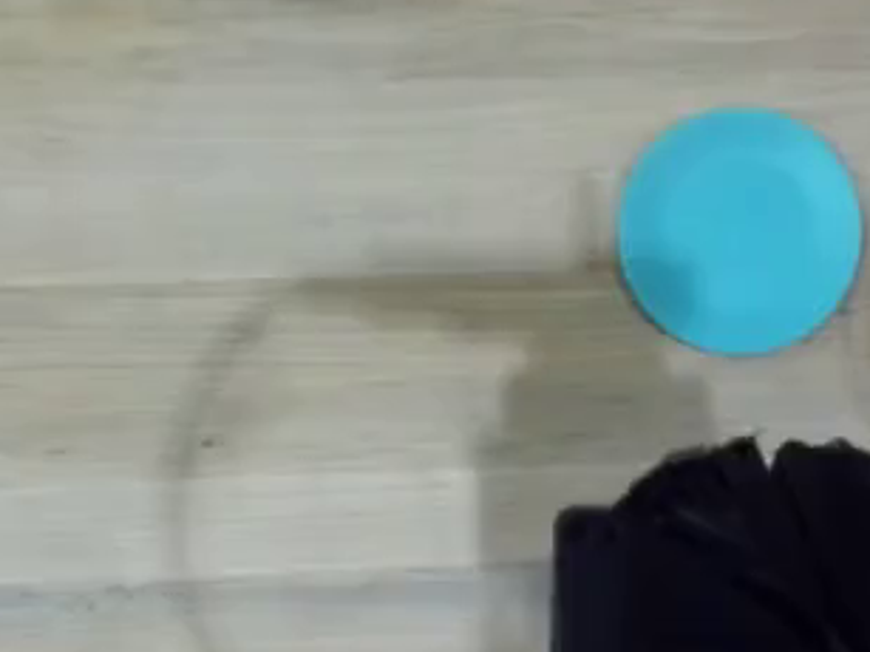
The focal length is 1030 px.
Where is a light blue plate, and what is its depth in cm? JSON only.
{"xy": [741, 214], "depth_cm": 48.7}
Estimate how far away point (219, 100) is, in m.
0.477
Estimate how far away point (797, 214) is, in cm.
48.8
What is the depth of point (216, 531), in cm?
48.3
